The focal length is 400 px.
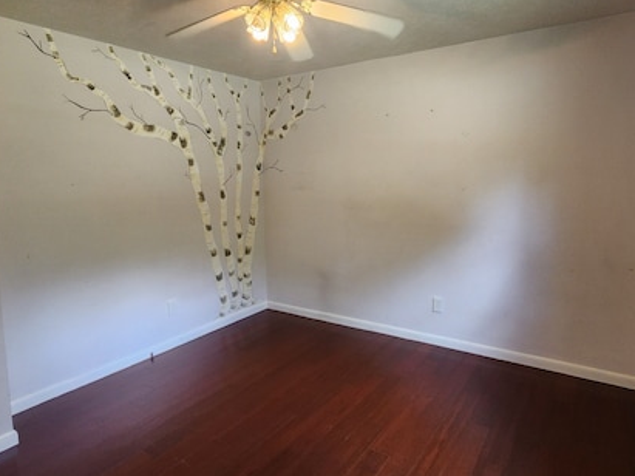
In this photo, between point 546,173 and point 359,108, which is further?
point 359,108

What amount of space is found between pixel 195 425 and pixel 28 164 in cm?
184

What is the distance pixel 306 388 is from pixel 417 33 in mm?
2462

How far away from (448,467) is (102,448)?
5.83 feet

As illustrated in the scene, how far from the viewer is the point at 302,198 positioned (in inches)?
152

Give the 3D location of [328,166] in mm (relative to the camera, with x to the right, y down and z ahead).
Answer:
(117, -661, 3628)

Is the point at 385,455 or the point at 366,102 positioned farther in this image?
the point at 366,102

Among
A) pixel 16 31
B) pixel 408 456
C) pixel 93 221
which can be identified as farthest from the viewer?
pixel 93 221

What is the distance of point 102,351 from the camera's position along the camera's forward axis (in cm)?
301

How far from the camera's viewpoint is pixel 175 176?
3.33 m

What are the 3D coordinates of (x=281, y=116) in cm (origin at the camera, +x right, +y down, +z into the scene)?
(-32, -117, 384)

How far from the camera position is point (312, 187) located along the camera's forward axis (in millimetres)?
3773

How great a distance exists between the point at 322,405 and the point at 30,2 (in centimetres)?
274

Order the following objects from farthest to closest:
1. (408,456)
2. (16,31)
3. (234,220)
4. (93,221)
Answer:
(234,220), (93,221), (16,31), (408,456)

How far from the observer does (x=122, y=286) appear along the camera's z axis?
10.1ft

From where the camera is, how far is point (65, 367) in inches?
112

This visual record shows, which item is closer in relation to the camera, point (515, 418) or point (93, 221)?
point (515, 418)

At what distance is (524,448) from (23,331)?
2.94m

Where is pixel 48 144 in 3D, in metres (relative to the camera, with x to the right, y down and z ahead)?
(-1.66, -0.59, 2.64)

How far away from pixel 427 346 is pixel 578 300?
1.17 metres

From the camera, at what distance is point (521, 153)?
2636mm

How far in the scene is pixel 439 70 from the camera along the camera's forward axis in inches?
114

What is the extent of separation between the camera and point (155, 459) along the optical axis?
2.16 meters
